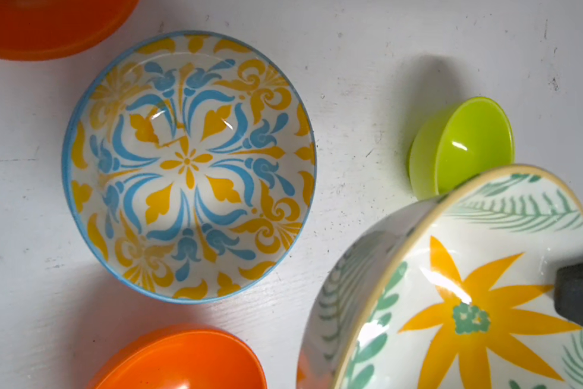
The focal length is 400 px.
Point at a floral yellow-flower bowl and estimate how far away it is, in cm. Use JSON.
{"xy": [187, 148], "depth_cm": 22.5}
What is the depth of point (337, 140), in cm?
33.0
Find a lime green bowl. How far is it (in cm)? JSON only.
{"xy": [465, 141], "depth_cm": 37.1}
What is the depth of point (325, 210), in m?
0.332
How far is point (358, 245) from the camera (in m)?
0.105
